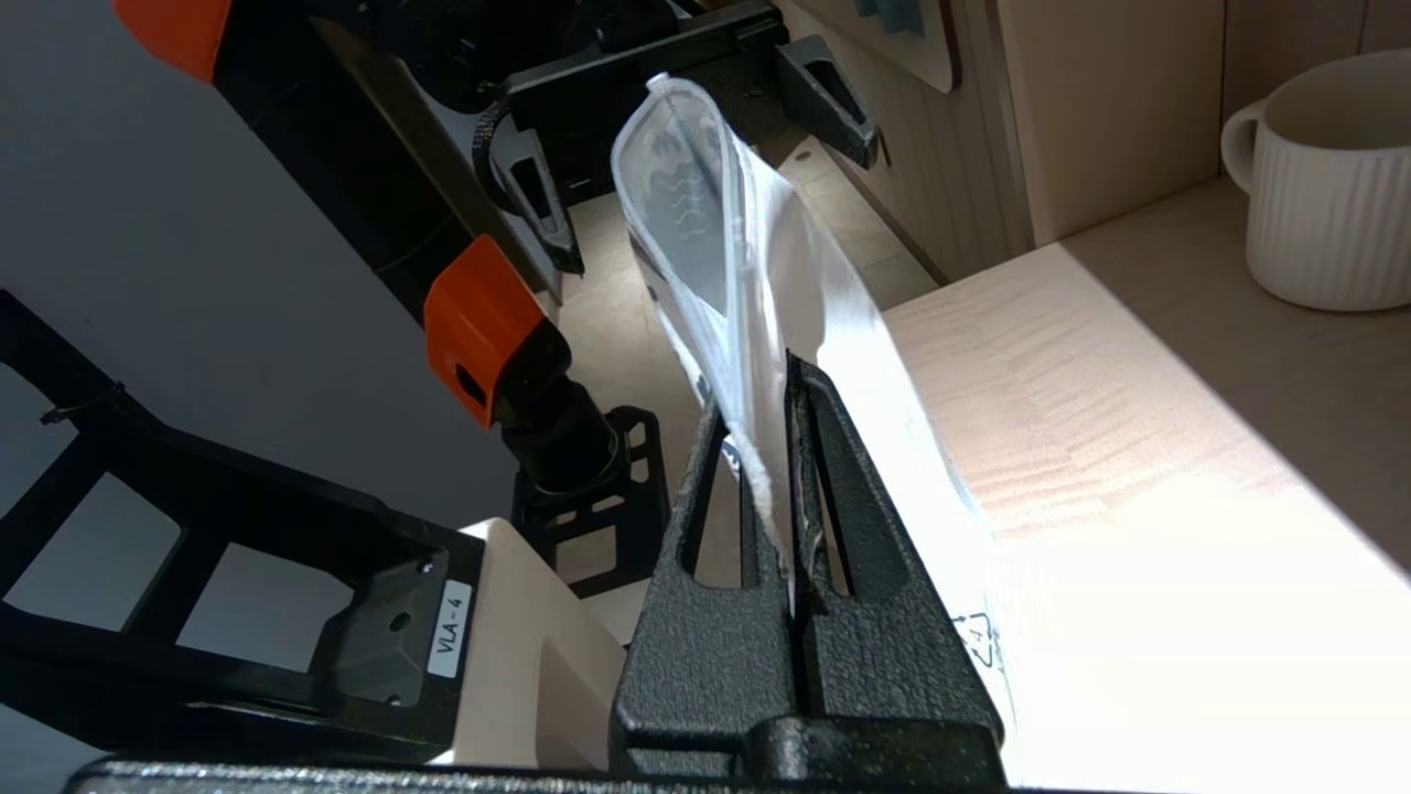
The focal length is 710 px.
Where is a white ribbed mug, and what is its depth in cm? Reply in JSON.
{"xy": [1315, 178], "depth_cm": 32.7}
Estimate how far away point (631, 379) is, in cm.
205.9
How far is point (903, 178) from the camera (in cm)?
168.0
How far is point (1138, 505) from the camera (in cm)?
33.6
